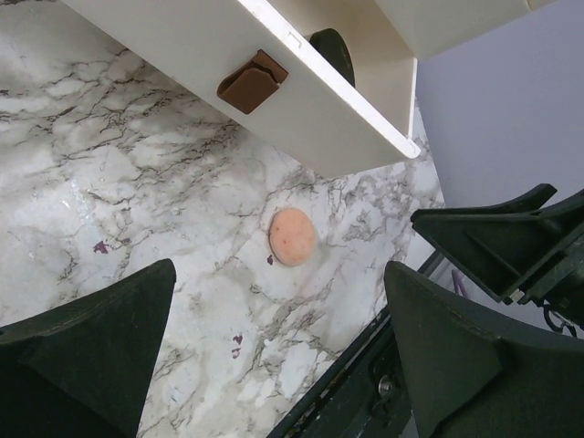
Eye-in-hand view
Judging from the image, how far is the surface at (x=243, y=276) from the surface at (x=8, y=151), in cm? 19.0 centimeters
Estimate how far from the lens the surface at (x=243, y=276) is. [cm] 32.3 centimeters
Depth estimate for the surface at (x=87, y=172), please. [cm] 24.1 centimeters
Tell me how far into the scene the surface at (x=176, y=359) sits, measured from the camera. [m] 0.269 meters
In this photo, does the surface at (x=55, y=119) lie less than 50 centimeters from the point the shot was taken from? Yes
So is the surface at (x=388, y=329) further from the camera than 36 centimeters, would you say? Yes
